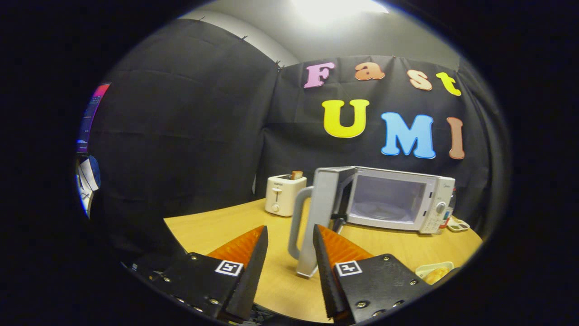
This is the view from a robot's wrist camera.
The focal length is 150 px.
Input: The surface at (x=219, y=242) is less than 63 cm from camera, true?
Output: yes
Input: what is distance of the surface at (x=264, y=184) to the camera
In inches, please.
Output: Depth: 43.3 in.
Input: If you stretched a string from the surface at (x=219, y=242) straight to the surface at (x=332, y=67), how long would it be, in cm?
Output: I get 140.6 cm.
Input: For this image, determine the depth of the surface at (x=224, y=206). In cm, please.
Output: 87.0 cm or so.
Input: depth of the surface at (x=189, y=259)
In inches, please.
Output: I'd say 2.3 in.
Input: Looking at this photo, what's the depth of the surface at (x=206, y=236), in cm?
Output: Maybe 32.5 cm.
